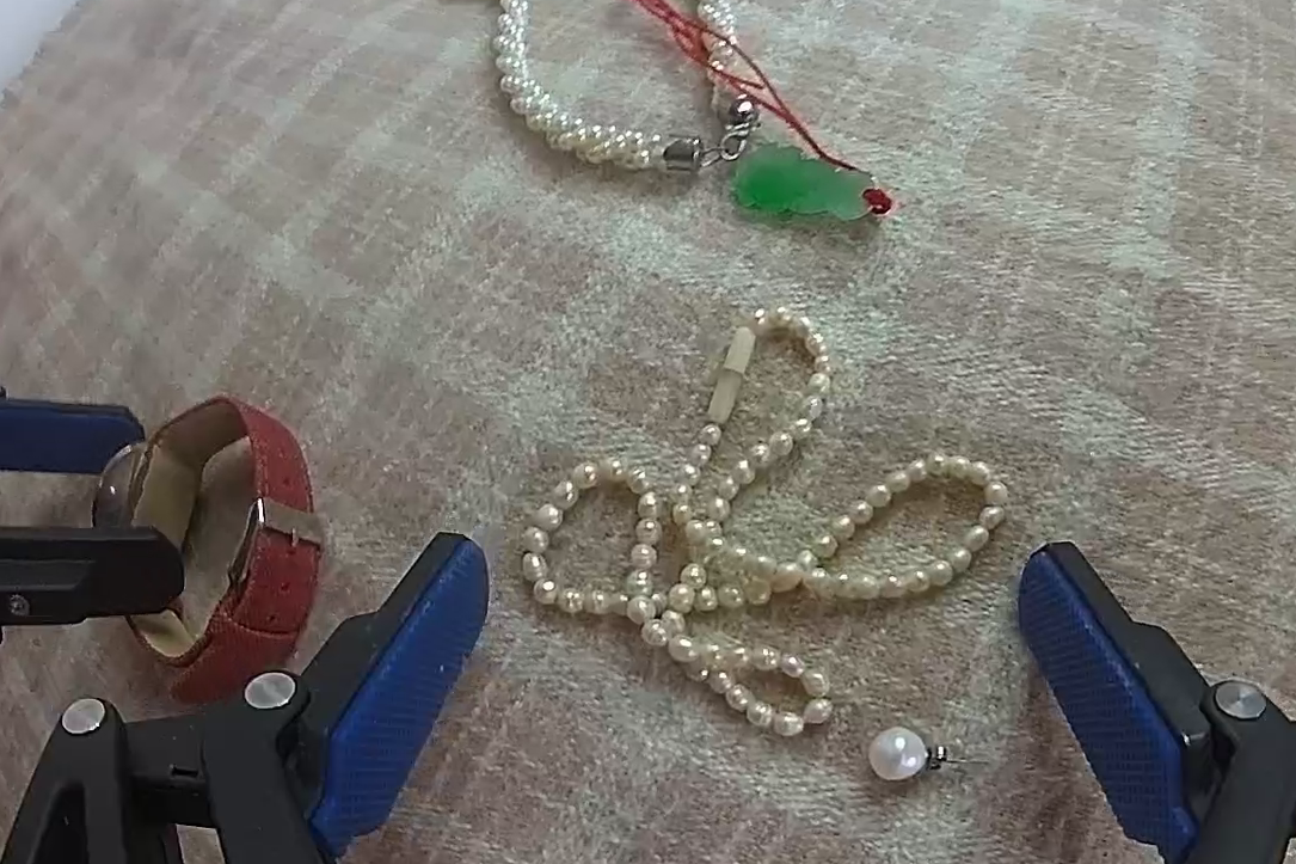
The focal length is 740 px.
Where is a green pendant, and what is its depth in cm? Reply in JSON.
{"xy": [777, 177], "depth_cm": 15.2}
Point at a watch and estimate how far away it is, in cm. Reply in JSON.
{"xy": [219, 479], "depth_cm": 13.4}
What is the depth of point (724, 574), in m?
0.12
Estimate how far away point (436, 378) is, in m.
0.14
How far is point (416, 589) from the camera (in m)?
0.10
